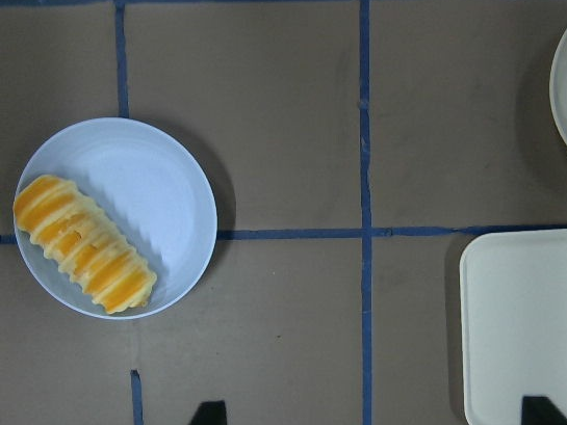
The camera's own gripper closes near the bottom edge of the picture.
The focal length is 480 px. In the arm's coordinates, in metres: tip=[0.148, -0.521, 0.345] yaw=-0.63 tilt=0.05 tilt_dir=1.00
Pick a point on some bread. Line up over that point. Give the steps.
Bread: pixel (63, 219)
Spot straight below the gripper: (348, 274)
Gap right in the picture ≈ -0.269 m
Gap up in the picture ≈ 0.064 m
Picture right, in the arm's axes = (cos(yaw), sin(yaw)) = (cos(-0.63), sin(-0.63)) = (0.808, -0.589)
Picture up, in the arm's axes = (-sin(yaw), cos(yaw)) = (0.589, 0.808)
Move = gap right * picture right + gap up * picture up = -0.269 * (0.808, -0.589) + 0.064 * (0.589, 0.808) = (-0.180, 0.210) m
Target = tip + move = (0.148, -0.521) + (-0.180, 0.210) = (-0.032, -0.311) m
Distance to move = sqrt((-0.180)^2 + 0.210^2) = 0.277 m
Lined up before the move (within 0.02 m)? 0.277 >= 0.02, so no
